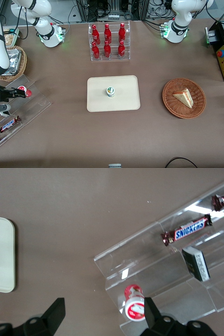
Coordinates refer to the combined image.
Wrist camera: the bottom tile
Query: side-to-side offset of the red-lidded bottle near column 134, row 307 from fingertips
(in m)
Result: 0.057 m to the right
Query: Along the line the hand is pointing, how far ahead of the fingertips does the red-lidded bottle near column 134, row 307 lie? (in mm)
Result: 136 mm
